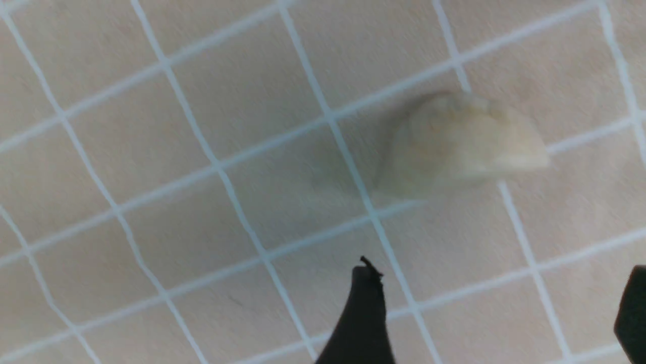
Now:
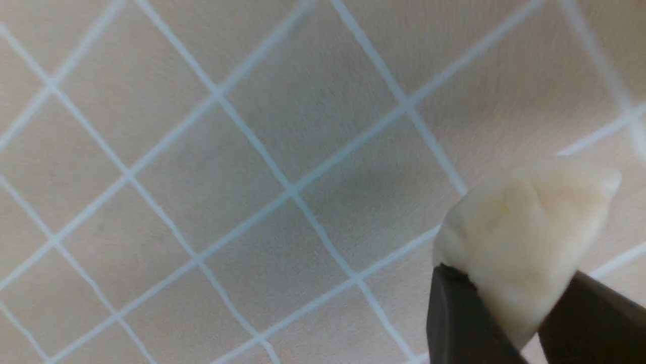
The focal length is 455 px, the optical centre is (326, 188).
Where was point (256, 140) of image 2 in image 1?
out of view
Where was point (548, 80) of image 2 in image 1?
out of view
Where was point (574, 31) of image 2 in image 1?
out of view
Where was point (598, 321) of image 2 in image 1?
on the gripper
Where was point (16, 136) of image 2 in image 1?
out of view
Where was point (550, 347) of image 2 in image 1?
on the gripper
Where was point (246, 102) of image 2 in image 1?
out of view
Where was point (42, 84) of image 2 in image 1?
out of view
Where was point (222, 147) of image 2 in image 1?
out of view
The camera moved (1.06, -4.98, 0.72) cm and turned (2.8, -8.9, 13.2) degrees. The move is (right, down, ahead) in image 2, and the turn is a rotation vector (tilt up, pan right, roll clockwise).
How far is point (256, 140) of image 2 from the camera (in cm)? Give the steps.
In image 1: out of view, so can't triangulate
Depth by eye ≈ 16.1 cm
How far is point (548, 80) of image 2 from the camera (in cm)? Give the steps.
In image 1: out of view, so can't triangulate
Depth by eye ≈ 13.7 cm
